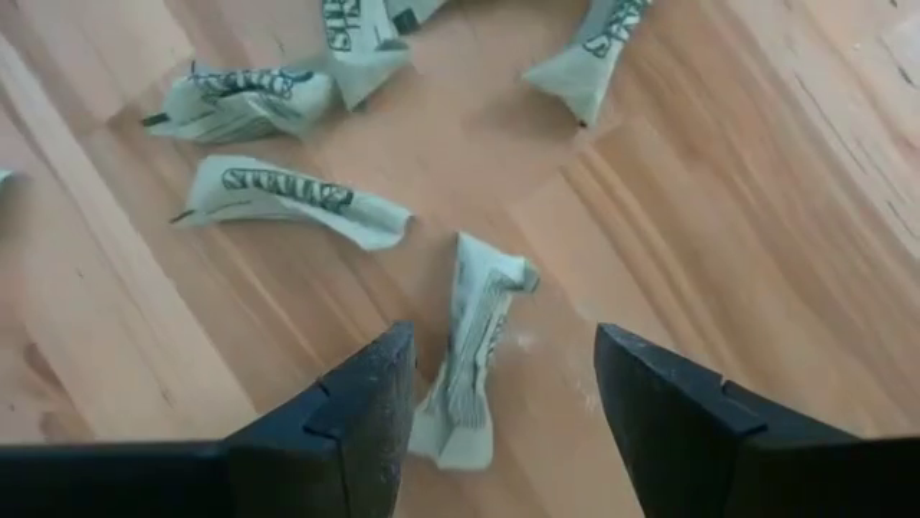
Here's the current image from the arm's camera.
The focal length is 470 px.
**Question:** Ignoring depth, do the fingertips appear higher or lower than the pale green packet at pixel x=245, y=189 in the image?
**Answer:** The fingertips are lower in the image.

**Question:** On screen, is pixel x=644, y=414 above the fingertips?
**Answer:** No.

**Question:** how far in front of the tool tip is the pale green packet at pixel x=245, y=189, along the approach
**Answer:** 0.025 metres or so.

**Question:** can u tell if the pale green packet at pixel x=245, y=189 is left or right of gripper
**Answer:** Left!

